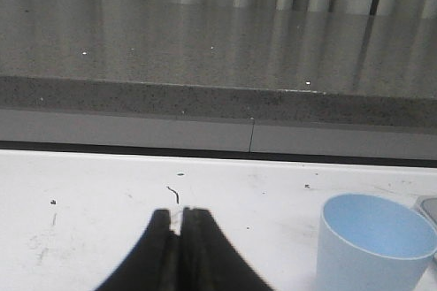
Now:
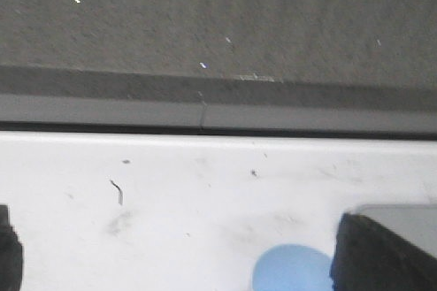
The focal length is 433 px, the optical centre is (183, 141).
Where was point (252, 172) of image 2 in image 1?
[305, 185]
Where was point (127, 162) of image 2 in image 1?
[182, 174]
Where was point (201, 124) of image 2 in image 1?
[249, 148]
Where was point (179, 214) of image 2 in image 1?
[235, 213]
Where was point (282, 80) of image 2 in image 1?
[327, 93]
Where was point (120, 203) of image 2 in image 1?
[178, 203]
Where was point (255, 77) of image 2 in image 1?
[299, 91]
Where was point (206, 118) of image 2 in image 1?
[255, 140]
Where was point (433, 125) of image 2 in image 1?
out of view
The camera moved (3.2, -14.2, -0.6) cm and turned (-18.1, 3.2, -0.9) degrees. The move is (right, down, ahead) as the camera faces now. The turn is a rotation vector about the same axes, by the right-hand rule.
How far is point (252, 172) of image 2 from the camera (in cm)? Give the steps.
Same point in image 1: (305, 185)
Lens distortion: small
Without the rotation = (305, 185) rotated by (18.1, -3.2, 0.9) degrees = (281, 49)
Shift in y = 49 - 172 = -123 px
Pixels from centre = 49 - 141 = -92 px
Depth = (focal length · move down - pixels from centre · move ahead) / shift = (433 · (-14.2) - (-92) · (-0.6)) / (-123) = (-6148.6 - 55.2) / (-123) = -6203.8 / (-123) = 50.4 cm
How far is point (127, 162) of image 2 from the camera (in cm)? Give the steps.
Same point in image 1: (182, 174)
Lens distortion: small
Without the rotation = (182, 174) rotated by (18.1, -3.2, 0.9) degrees = (158, 35)
Shift in y = 35 - 162 = -127 px
Pixels from centre = 35 - 141 = -106 px
Depth = (focal length · move down - pixels from centre · move ahead) / shift = (433 · (-14.2) - (-106) · (-0.6)) / (-127) = (-6148.6 - 63.6) / (-127) = -6212.2 / (-127) = 48.9 cm
